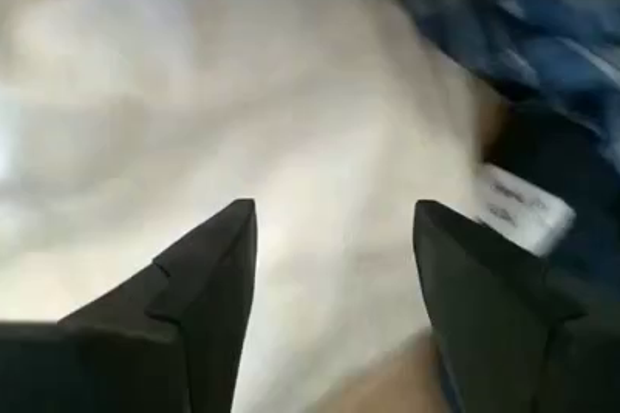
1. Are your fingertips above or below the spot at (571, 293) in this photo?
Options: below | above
above
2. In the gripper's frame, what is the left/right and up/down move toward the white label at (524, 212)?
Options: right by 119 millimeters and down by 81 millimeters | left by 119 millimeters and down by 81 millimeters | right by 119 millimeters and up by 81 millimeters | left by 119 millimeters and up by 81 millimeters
right by 119 millimeters and down by 81 millimeters
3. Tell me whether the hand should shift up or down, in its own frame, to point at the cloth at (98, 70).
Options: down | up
up
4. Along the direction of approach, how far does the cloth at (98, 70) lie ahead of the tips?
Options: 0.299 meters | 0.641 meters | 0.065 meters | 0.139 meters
0.065 meters
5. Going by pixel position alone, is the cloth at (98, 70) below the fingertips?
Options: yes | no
no
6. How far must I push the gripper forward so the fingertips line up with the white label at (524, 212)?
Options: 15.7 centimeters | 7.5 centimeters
15.7 centimeters
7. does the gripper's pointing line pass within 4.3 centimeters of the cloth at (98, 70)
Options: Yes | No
No
